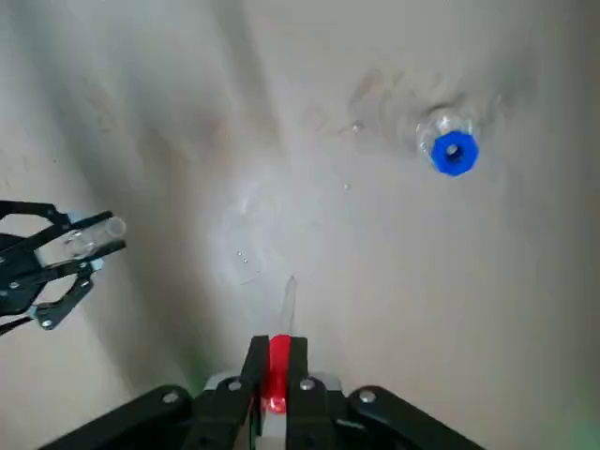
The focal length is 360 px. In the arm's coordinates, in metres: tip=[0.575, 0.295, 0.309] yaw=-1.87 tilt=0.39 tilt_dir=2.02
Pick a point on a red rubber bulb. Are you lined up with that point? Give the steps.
Red rubber bulb: at (278, 370)
Going straight down, the gripper lands at: (369, 180)
Offset right in the picture ~ 0.005 m (measured parallel to the ground, though from here the point appears left of the landing spot)
Offset up in the picture ~ 0.006 m (measured parallel to the ground, though from here the point appears below the landing spot)
Picture right, in the arm's axes = (cos(yaw), sin(yaw)) = (cos(-1.87), sin(-1.87)) = (-0.295, -0.956)
Picture up, in the arm's axes = (-sin(yaw), cos(yaw)) = (0.956, -0.295)
Move = offset right * picture right + offset up * picture up = 0.005 * (-0.295, -0.956) + 0.006 * (0.956, -0.295) = (0.004, -0.007) m
Target = tip + move = (0.575, 0.295) + (0.004, -0.007) = (0.579, 0.288) m
Length of the move = sqrt(0.004**2 + (-0.007)**2) = 0.008 m
Lined up (within 0.02 m)? 0.008 < 0.02, so yes
